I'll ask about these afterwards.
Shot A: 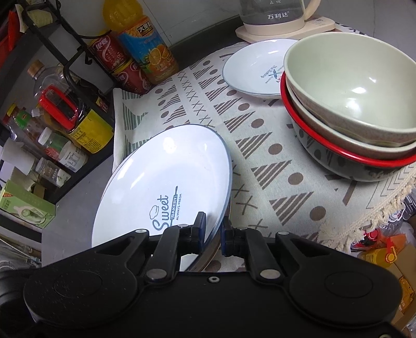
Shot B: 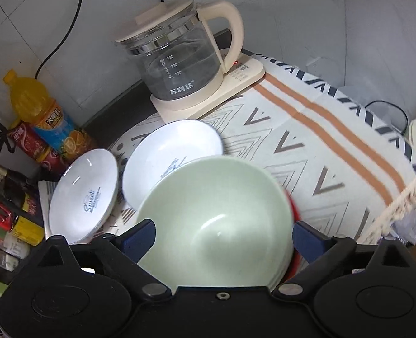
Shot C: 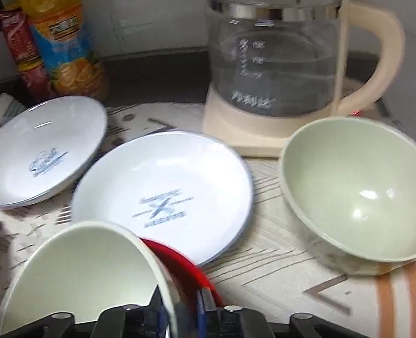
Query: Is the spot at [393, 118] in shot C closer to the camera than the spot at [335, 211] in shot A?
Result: no
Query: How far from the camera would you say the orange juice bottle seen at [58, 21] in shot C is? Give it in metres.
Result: 0.348 metres
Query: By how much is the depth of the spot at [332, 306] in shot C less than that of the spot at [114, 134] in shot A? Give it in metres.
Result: 0.077 metres
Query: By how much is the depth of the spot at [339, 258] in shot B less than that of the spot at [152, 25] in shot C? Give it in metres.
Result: 0.375 metres
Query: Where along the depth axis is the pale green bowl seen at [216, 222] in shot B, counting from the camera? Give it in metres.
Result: 0.251 metres
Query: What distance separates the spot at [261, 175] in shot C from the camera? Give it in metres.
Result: 0.327 metres
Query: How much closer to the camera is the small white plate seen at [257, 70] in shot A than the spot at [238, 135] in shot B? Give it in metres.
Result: 0.066 metres
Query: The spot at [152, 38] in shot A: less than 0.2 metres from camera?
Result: no
